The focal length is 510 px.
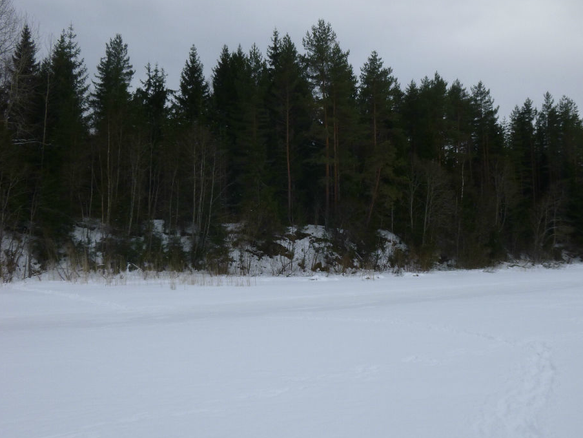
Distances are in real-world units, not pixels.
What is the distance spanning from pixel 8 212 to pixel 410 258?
2315cm

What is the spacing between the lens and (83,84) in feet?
133

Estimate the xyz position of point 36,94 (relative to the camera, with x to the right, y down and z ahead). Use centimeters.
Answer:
(-1582, -774, 3180)

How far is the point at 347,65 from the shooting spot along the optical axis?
3612cm

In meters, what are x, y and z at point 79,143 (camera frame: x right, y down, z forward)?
(-13.50, -4.85, 32.65)

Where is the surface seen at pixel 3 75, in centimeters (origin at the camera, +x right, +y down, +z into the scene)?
(-1559, -777, 2778)

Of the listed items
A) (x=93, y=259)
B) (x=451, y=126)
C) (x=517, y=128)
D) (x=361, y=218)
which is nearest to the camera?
(x=93, y=259)

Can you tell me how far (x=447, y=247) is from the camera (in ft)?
124

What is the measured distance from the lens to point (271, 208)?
102ft

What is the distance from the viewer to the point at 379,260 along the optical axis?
33470mm

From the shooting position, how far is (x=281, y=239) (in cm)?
3349

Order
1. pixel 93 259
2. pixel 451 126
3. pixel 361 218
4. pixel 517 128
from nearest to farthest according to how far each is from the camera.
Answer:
pixel 93 259, pixel 361 218, pixel 451 126, pixel 517 128

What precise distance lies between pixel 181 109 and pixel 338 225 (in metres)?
16.6

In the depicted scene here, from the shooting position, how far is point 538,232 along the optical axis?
45259 millimetres

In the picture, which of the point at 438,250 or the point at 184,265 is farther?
the point at 438,250

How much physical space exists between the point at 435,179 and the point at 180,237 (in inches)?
724

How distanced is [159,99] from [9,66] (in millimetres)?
17016

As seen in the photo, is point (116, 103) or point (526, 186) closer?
point (116, 103)

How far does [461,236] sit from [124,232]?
78.2 feet

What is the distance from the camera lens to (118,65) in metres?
40.9

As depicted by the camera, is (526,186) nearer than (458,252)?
No

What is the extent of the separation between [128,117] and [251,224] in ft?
36.6

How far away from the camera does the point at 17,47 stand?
1097 inches
